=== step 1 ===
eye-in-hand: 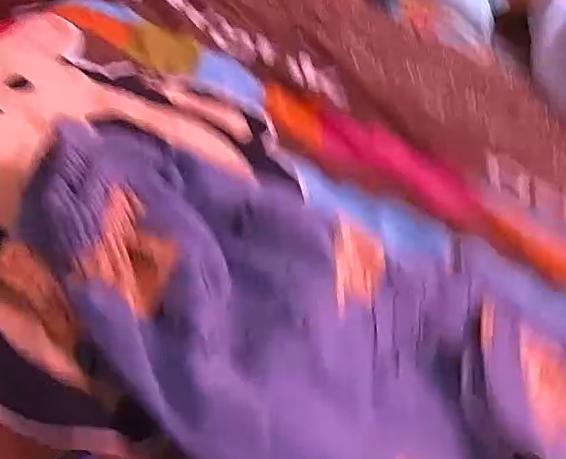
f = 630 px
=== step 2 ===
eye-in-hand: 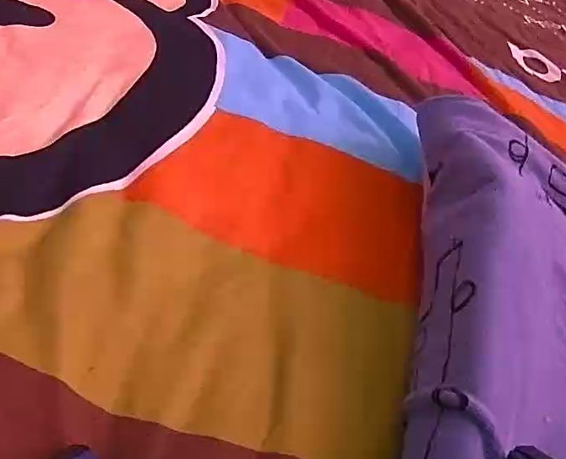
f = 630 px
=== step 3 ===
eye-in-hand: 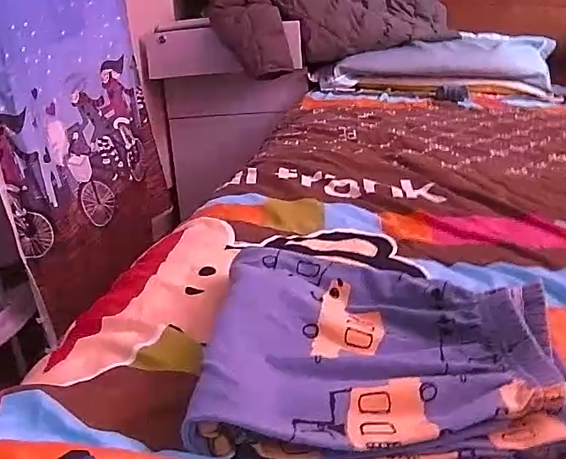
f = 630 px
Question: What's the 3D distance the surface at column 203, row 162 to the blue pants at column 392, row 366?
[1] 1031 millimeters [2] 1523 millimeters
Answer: [2] 1523 millimeters

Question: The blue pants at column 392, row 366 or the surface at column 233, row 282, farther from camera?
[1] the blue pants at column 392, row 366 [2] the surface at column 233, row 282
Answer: [2] the surface at column 233, row 282

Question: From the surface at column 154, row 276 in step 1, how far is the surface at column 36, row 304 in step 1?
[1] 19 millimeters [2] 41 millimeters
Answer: [2] 41 millimeters

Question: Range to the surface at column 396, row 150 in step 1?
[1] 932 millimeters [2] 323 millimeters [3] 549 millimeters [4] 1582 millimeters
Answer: [3] 549 millimeters

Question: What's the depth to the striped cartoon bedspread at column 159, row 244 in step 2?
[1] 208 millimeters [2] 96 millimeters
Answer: [1] 208 millimeters

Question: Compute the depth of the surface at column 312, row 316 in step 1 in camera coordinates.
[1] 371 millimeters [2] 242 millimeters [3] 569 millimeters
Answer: [2] 242 millimeters

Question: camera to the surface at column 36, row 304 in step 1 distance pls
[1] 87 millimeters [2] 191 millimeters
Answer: [2] 191 millimeters

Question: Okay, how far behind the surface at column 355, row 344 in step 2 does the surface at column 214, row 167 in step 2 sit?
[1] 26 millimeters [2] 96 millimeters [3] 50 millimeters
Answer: [3] 50 millimeters

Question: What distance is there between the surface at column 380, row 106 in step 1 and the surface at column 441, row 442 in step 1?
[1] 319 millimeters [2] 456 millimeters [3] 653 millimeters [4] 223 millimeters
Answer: [2] 456 millimeters

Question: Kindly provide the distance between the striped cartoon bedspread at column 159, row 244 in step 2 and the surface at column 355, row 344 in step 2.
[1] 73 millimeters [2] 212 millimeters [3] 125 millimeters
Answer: [1] 73 millimeters

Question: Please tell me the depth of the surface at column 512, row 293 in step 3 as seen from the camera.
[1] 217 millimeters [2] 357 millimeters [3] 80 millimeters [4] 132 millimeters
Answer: [2] 357 millimeters

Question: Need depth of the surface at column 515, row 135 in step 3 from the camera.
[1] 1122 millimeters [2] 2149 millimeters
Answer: [1] 1122 millimeters

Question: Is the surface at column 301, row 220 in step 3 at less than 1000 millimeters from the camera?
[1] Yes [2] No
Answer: [1] Yes

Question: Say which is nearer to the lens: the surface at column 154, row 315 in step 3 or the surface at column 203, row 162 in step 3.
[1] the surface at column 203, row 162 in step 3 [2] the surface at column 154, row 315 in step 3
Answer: [2] the surface at column 154, row 315 in step 3

